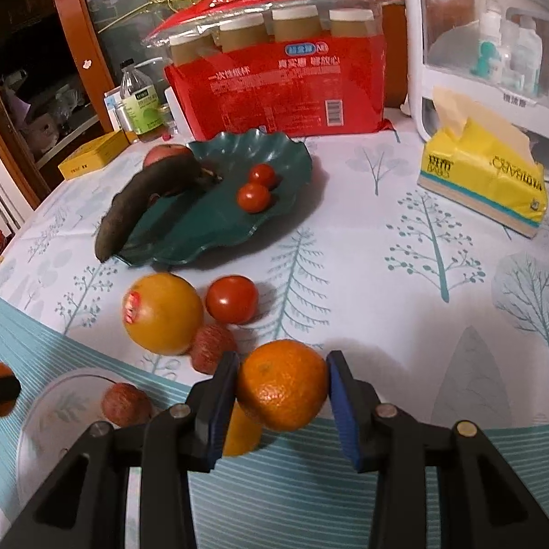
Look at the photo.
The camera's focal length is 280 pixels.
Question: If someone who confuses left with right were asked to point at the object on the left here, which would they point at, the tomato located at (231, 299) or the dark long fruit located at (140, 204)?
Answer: The tomato.

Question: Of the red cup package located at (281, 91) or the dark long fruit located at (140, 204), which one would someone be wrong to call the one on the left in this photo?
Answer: The red cup package.

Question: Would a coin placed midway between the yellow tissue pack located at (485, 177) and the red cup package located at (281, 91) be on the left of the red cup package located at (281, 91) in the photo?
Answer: No.

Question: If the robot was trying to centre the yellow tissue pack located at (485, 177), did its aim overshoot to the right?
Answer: No.

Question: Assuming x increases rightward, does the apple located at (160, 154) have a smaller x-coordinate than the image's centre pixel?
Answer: Yes.

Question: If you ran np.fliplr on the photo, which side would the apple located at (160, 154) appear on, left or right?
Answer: Right.

